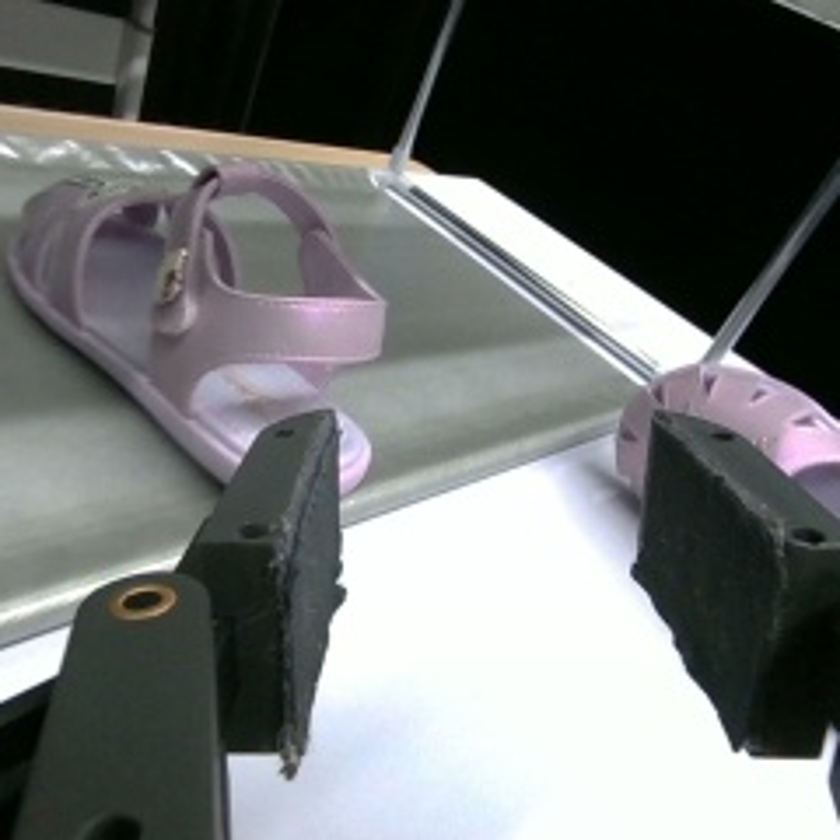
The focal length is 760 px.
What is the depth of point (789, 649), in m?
0.07
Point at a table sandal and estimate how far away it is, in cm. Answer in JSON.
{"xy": [222, 355], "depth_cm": 20.5}
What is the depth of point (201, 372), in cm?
21.1
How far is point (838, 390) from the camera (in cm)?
120.0
